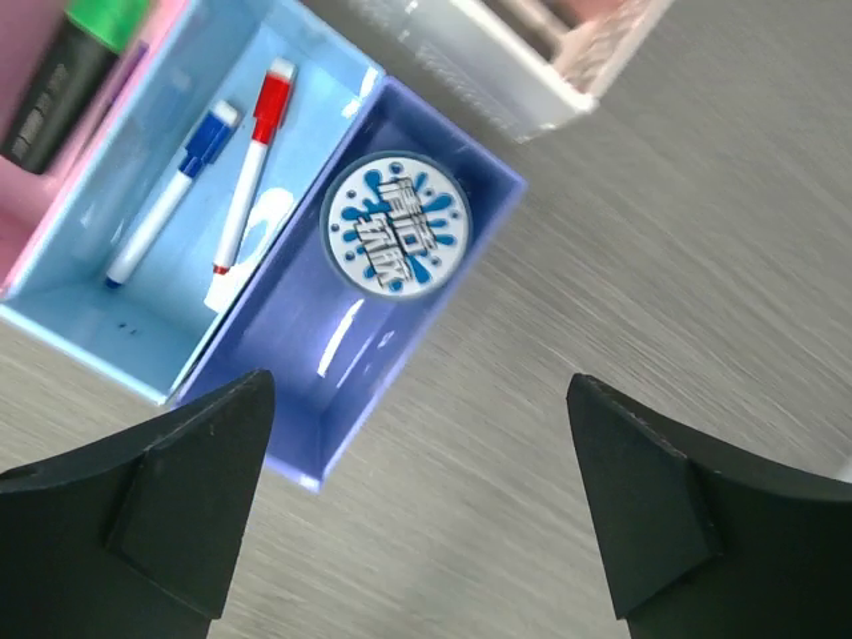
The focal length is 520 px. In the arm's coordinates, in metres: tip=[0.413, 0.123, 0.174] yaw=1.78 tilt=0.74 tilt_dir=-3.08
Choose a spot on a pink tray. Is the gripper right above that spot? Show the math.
Pink tray: at (31, 199)
Where the gripper would land: (386, 315)
Offset right in the image ~ -0.181 m
Offset up in the image ~ 0.060 m
Image right, in the arm's axes = (cos(yaw), sin(yaw)) = (cos(1.78), sin(1.78)) = (-0.208, 0.978)
Image up, in the arm's axes = (-sin(yaw), cos(yaw)) = (-0.978, -0.208)
Move = offset right * image right + offset up * image up = -0.181 * (-0.208, 0.978) + 0.060 * (-0.978, -0.208) = (-0.021, -0.189) m
Target = tip + move = (0.413, 0.123) + (-0.021, -0.189) = (0.392, -0.066) m
Length of the move = sqrt((-0.021)**2 + (-0.189)**2) = 0.190 m
Lined up (within 0.02 m)? 0.190 >= 0.02, so no
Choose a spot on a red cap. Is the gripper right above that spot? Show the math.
Red cap: at (273, 96)
Where the gripper would land: (386, 315)
Offset right in the image ~ -0.057 m
Offset up in the image ~ 0.110 m
Image right, in the arm's axes = (cos(yaw), sin(yaw)) = (cos(1.78), sin(1.78)) = (-0.208, 0.978)
Image up, in the arm's axes = (-sin(yaw), cos(yaw)) = (-0.978, -0.208)
Move = offset right * image right + offset up * image up = -0.057 * (-0.208, 0.978) + 0.110 * (-0.978, -0.208) = (-0.096, -0.079) m
Target = tip + move = (0.413, 0.123) + (-0.096, -0.079) = (0.317, 0.044) m
Length of the move = sqrt((-0.096)**2 + (-0.079)**2) = 0.124 m
Lined up (within 0.02 m)? 0.124 >= 0.02, so no
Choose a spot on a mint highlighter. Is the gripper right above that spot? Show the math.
Mint highlighter: at (96, 32)
Where the gripper would land: (386, 315)
Offset right in the image ~ -0.135 m
Offset up in the image ~ 0.134 m
Image right, in the arm's axes = (cos(yaw), sin(yaw)) = (cos(1.78), sin(1.78)) = (-0.208, 0.978)
Image up, in the arm's axes = (-sin(yaw), cos(yaw)) = (-0.978, -0.208)
Move = offset right * image right + offset up * image up = -0.135 * (-0.208, 0.978) + 0.134 * (-0.978, -0.208) = (-0.103, -0.160) m
Target = tip + move = (0.413, 0.123) + (-0.103, -0.160) = (0.310, -0.037) m
Length of the move = sqrt((-0.103)**2 + (-0.160)**2) = 0.190 m
Lined up (within 0.02 m)? 0.190 >= 0.02, so no
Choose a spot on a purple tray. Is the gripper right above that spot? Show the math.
Purple tray: at (336, 342)
Where the gripper would land: (386, 315)
Offset right in the image ~ -0.028 m
Offset up in the image ~ -0.017 m
Image right, in the arm's axes = (cos(yaw), sin(yaw)) = (cos(1.78), sin(1.78)) = (-0.208, 0.978)
Image up, in the arm's axes = (-sin(yaw), cos(yaw)) = (-0.978, -0.208)
Move = offset right * image right + offset up * image up = -0.028 * (-0.208, 0.978) + (-0.017) * (-0.978, -0.208) = (0.022, -0.024) m
Target = tip + move = (0.413, 0.123) + (0.022, -0.024) = (0.435, 0.099) m
Length of the move = sqrt(0.022**2 + (-0.024)**2) = 0.033 m
Lined up (within 0.02 m)? 0.033 >= 0.02, so no
